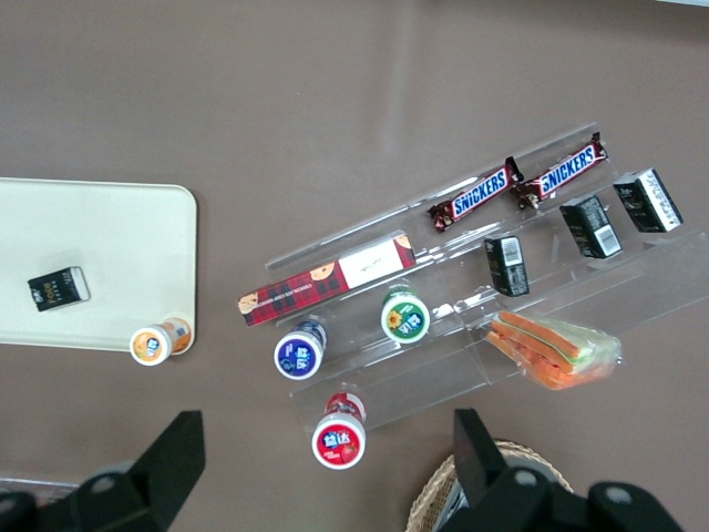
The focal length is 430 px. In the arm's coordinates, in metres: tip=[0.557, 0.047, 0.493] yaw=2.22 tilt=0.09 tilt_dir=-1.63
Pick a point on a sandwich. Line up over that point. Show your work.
Sandwich: at (553, 349)
Where the gripper would land: (374, 284)
Offset right in the picture ≈ 0.178 m
Offset up in the picture ≈ -0.051 m
Picture right, in the arm's axes = (cos(yaw), sin(yaw)) = (cos(2.22), sin(2.22)) = (-0.605, 0.797)
Picture up, in the arm's axes = (-sin(yaw), cos(yaw)) = (-0.797, -0.605)
Move = offset right · picture right + offset up · picture up = 0.178 · (-0.605, 0.797) + (-0.051) · (-0.797, -0.605) = (-0.067, 0.173) m
Target = tip + move = (0.557, 0.047) + (-0.067, 0.173) = (0.490, 0.220) m
Length of the move = √((-0.067)² + 0.173²) = 0.186 m
Lined up already (within 0.02 m)? 0.186 ≥ 0.02, so no
